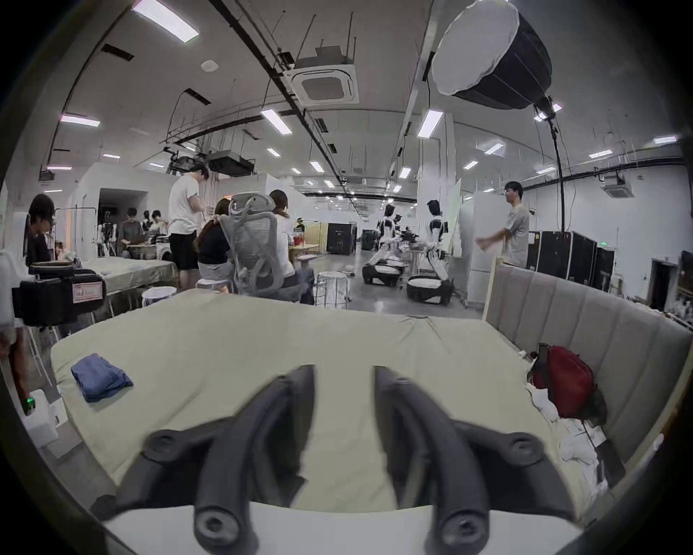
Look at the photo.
Between the surface at (x=371, y=178) and the surface at (x=440, y=128), the lens is nearest to the surface at (x=440, y=128).
Seen from the camera, the surface at (x=313, y=330) lies at a depth of 3 ft.
The vector from the surface at (x=401, y=270) to the surface at (x=313, y=330) has a length of 11 ft.
The surface at (x=386, y=183) sits 23 ft from the camera.
The surface at (x=371, y=178) and the surface at (x=365, y=387) are 27 ft apart.
Going straight from the surface at (x=464, y=326) to the surface at (x=386, y=183) covers 24 ft.
Seen from the camera, the surface at (x=401, y=270) lies at a depth of 13 ft.
Of the surface at (x=464, y=326) and the surface at (x=365, y=387), the more remote from the camera is the surface at (x=464, y=326).
